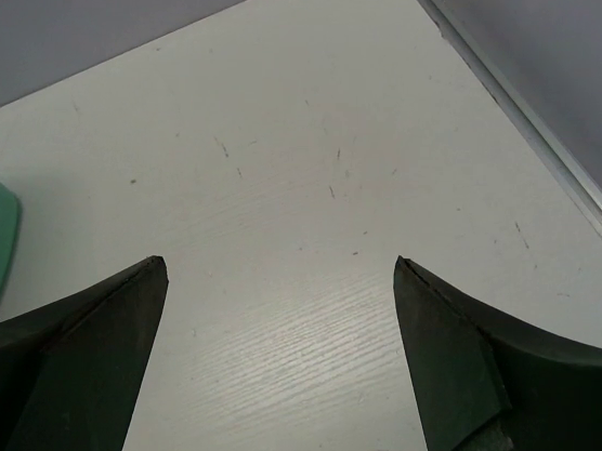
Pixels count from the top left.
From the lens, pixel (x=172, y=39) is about 566 mm away.
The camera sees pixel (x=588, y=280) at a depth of 338 mm.
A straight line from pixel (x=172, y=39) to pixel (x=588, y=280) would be 550 mm long.
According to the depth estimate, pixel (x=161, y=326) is 397 mm from the camera.
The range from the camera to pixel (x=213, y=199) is 445 mm.
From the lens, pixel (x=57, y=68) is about 565 mm away.
